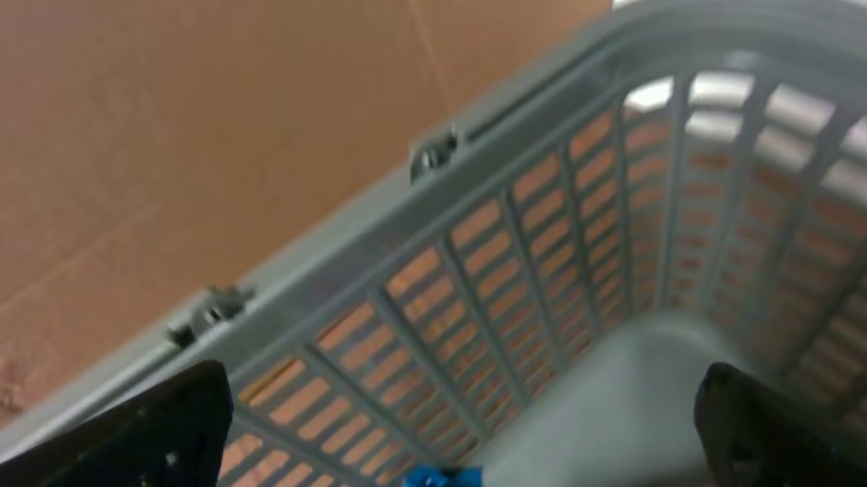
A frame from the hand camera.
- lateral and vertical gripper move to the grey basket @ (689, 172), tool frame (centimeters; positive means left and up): -12.2, -2.1
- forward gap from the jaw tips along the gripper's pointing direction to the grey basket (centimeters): 17.3
